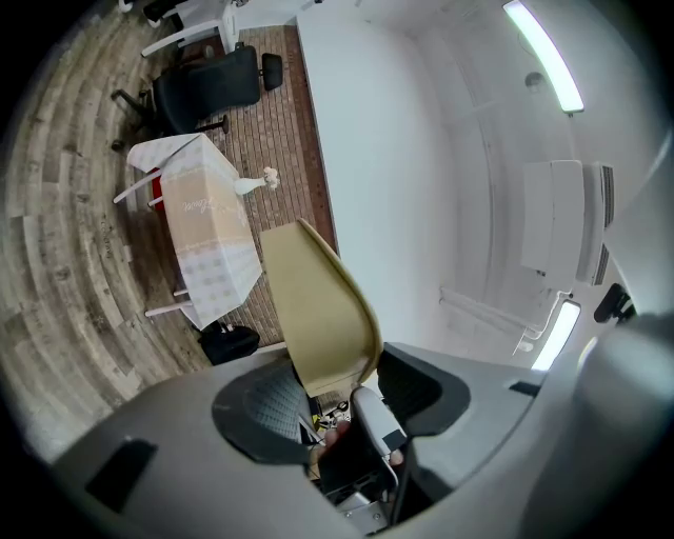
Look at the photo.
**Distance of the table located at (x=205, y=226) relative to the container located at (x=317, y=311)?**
2.4 feet

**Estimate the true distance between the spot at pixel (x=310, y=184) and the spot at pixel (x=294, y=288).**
4.8 feet

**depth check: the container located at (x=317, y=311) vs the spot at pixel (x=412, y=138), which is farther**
The spot at pixel (x=412, y=138)

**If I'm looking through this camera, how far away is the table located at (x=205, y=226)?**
1.8 feet

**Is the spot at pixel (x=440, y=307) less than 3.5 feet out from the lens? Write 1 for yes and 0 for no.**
0

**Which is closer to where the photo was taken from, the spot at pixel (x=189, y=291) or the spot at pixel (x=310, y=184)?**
The spot at pixel (x=189, y=291)

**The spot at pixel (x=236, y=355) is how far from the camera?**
4.1 feet

